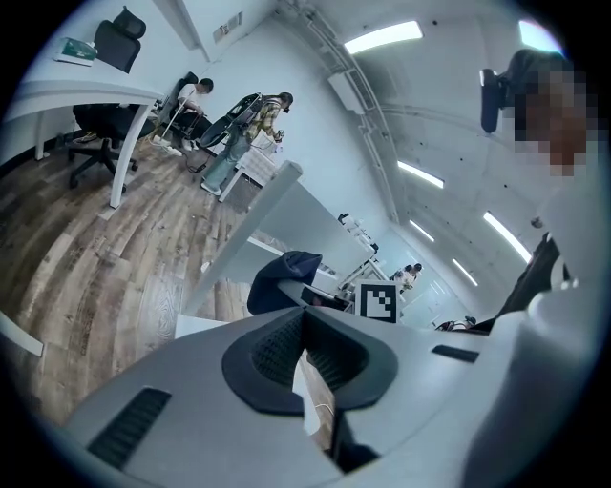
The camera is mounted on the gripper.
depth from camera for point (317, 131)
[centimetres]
278.1 centimetres.
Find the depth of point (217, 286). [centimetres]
83.4 centimetres.
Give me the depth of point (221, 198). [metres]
1.521 metres.
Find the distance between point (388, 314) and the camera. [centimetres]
16.0 centimetres.
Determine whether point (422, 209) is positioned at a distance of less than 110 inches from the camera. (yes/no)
No.
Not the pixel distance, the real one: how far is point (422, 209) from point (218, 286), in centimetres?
628.9 centimetres.
